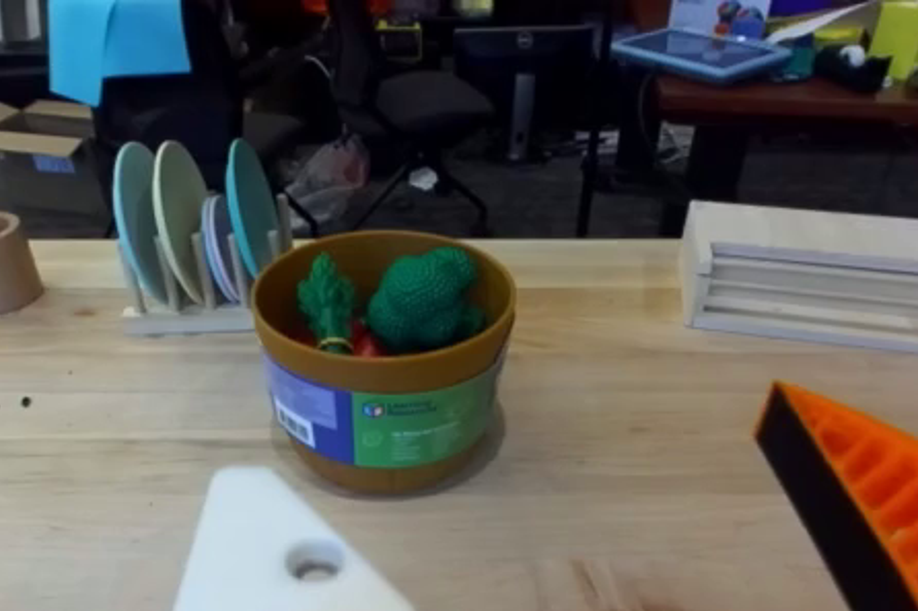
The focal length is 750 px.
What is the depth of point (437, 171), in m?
2.795
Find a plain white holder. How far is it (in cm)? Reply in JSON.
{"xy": [210, 317], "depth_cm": 53.9}
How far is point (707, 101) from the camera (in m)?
1.362
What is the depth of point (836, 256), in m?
0.523
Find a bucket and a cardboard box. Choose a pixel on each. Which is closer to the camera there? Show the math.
Bucket: at (385, 418), depth ≈ 36.5 cm
Cardboard box: at (38, 136), depth ≈ 266.5 cm
Depths: 36.5 < 266.5
Closer: bucket
